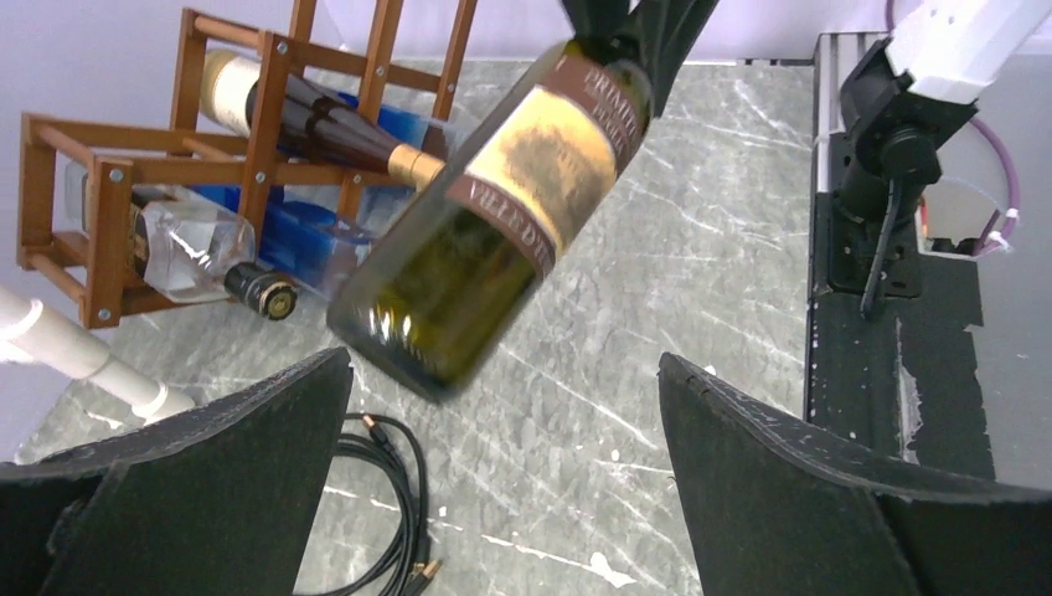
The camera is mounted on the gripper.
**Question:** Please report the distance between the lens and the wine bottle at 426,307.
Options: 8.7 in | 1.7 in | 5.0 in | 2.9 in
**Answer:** 8.7 in

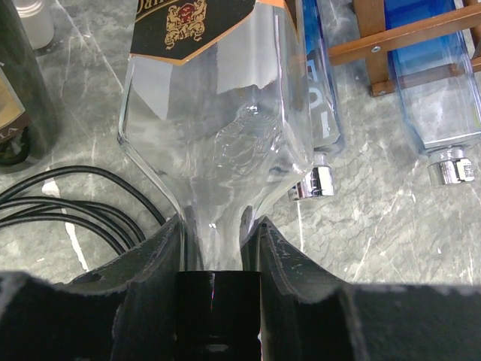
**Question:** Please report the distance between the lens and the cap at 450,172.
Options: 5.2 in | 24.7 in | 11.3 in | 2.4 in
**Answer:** 11.3 in

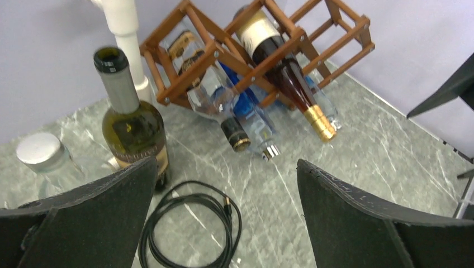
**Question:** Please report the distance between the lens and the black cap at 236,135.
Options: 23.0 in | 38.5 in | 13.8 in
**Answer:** 13.8 in

